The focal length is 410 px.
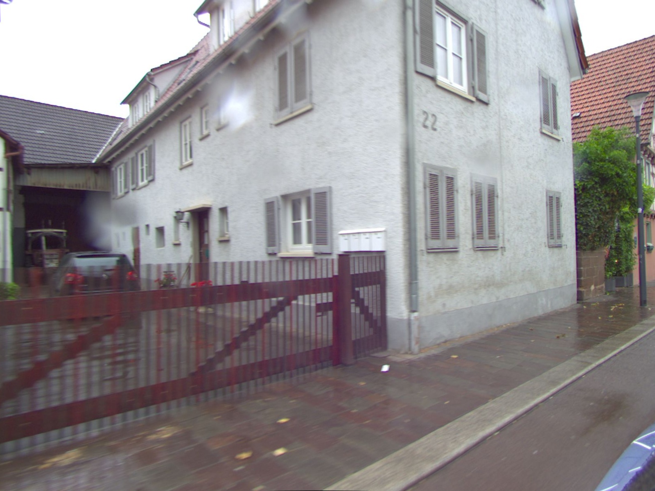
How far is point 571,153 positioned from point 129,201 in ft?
50.6

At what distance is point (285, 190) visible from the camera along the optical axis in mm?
7773

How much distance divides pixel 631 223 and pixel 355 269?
1397 cm

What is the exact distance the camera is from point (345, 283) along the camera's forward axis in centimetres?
506

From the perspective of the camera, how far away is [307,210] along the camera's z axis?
25.0 ft

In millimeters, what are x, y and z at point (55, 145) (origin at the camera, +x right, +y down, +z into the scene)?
(-14967, -5281, 21979)

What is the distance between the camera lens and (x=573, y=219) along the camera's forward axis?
1019 centimetres

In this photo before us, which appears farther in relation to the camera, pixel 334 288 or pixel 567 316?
pixel 567 316

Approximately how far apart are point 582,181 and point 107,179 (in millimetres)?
18421

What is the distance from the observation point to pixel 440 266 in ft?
20.2

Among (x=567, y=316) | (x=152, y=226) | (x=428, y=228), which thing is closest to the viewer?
(x=428, y=228)

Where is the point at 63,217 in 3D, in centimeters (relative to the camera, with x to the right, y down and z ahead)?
(-1322, -134, 2009)

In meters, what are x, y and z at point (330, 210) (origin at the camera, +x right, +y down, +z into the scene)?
(0.04, -0.56, 6.76)

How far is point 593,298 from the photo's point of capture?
1115 cm

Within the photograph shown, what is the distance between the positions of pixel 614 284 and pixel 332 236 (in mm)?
11243

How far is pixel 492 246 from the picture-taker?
7261 mm

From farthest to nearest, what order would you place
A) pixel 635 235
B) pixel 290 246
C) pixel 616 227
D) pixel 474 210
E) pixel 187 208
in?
pixel 635 235 > pixel 616 227 > pixel 187 208 > pixel 290 246 > pixel 474 210

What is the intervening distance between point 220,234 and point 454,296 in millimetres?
5941

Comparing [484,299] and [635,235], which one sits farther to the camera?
[635,235]

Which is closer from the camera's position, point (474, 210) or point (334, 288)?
point (334, 288)

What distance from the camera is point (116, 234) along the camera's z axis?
59.2ft

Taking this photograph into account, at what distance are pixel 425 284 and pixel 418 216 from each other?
985 millimetres

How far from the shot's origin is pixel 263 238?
8423 mm
